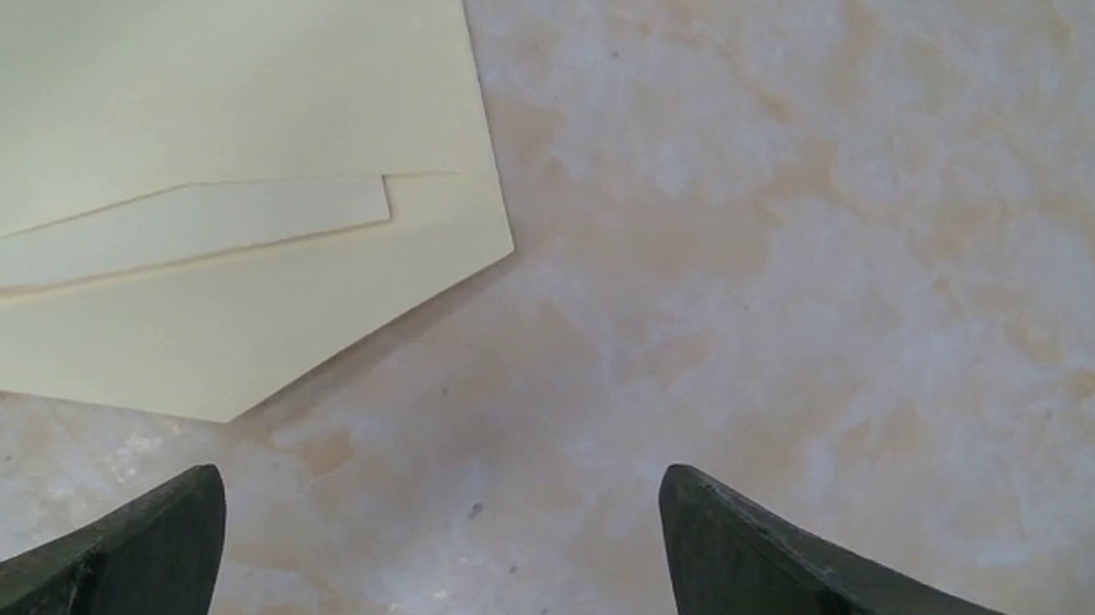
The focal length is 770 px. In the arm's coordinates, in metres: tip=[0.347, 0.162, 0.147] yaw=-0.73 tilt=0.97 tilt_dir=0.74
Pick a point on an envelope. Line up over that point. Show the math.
Envelope: pixel (172, 180)
Spot straight below the gripper: (394, 464)
Error right in the picture ~ -0.080 m
Error up in the picture ~ 0.099 m
Picture right, in the arm's axes = (cos(yaw), sin(yaw)) = (cos(-0.73), sin(-0.73)) = (0.745, -0.667)
Picture up, in the arm's axes = (-sin(yaw), cos(yaw)) = (0.667, 0.745)
Move = error right * picture right + error up * picture up = -0.080 * (0.745, -0.667) + 0.099 * (0.667, 0.745) = (0.006, 0.127) m
Goal = tip + move = (0.347, 0.162) + (0.006, 0.127) = (0.353, 0.289) m
Distance to move = sqrt(0.006**2 + 0.127**2) = 0.127 m
Lined up before moving (within 0.02 m)? 0.127 >= 0.02, so no
